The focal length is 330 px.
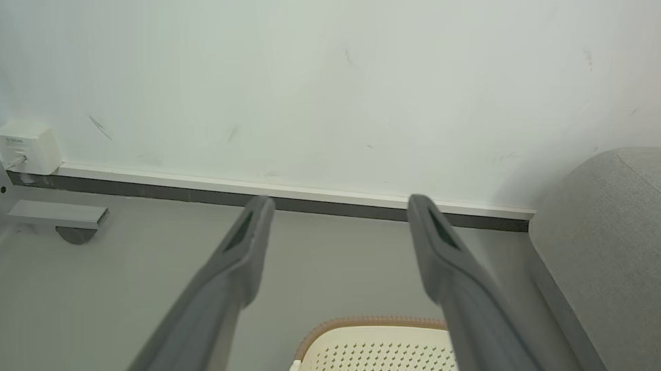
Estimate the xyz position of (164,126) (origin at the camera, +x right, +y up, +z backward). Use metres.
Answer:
(-0.339, 0.121, -0.674)

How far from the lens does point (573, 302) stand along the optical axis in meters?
0.551

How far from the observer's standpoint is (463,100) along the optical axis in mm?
640

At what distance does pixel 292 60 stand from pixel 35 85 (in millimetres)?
501

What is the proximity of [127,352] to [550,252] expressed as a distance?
74.5cm

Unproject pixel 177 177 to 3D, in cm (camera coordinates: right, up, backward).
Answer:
(-34.4, 2.0, -74.5)

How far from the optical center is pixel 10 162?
65.0cm

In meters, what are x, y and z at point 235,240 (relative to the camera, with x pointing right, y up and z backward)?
(-0.025, -0.014, -0.088)

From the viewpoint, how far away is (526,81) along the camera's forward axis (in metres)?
0.617

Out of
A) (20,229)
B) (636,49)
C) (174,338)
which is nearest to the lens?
(174,338)

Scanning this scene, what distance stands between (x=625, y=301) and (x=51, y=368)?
845 mm

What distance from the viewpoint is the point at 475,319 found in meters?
0.071

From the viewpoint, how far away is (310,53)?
585 millimetres

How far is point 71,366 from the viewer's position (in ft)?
1.607

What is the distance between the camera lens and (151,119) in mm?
662

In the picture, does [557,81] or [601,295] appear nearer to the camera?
[601,295]

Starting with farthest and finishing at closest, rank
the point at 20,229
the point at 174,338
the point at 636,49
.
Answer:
the point at 20,229, the point at 636,49, the point at 174,338

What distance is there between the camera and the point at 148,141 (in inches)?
27.31

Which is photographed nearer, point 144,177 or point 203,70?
point 203,70

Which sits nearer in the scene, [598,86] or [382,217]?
[598,86]

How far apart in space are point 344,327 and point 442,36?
19.51 inches

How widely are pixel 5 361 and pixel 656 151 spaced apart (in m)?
1.079

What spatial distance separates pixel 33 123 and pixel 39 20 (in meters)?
0.226
